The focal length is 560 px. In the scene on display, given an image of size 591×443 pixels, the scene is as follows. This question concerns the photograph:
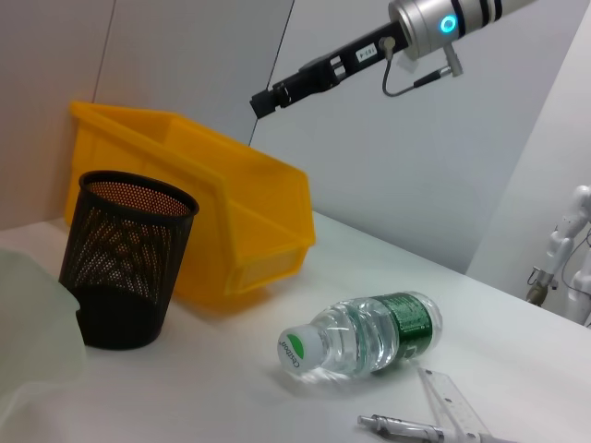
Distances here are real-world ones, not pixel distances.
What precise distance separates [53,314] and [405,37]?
1.235ft

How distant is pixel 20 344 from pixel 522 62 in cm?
72.2

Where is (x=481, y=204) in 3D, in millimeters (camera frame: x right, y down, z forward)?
(285, -29, 836)

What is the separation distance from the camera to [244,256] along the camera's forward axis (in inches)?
17.97

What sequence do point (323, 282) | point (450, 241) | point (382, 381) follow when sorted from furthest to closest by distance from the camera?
1. point (450, 241)
2. point (323, 282)
3. point (382, 381)

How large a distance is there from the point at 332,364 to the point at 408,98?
0.526m

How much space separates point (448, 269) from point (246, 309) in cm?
42.9

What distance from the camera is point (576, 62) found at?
2213 mm

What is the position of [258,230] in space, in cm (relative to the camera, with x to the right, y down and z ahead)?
(-3.2, 0.7, 57.4)

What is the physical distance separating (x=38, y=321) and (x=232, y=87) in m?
0.520

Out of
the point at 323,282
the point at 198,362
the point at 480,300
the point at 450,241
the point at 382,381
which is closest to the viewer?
the point at 198,362

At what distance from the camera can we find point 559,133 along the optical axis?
2279 mm

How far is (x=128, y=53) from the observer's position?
22.00 inches

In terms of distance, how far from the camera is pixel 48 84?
1.580 feet

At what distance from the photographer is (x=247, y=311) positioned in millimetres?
508

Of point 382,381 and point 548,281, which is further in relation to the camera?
point 548,281

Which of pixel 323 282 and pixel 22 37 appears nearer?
pixel 22 37

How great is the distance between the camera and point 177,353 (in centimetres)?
41.0

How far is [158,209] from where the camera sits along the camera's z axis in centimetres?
43.1

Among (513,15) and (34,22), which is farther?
(513,15)

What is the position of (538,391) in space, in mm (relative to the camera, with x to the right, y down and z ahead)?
(241, 163, 548)

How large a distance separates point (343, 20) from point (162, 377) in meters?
0.631

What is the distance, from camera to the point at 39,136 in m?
0.496
